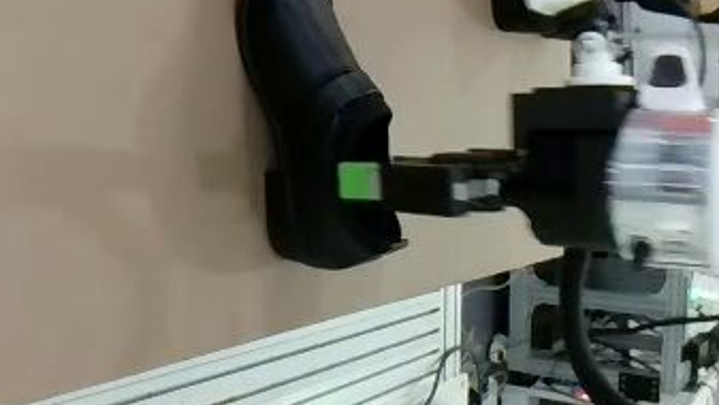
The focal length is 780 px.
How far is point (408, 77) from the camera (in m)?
0.729
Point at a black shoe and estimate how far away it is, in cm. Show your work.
Location: (327, 114)
Edge pixels: (259, 96), (369, 79)
Size in the image = √((369 - 259)² + (96 - 79)²) = 111 px
Actual size ≈ 8.2 cm
Distance from the camera = focal length · actual size / size in the image = 780 · 8.2 / 111 = 57.6 cm
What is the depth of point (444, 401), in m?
1.123
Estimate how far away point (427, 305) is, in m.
1.065
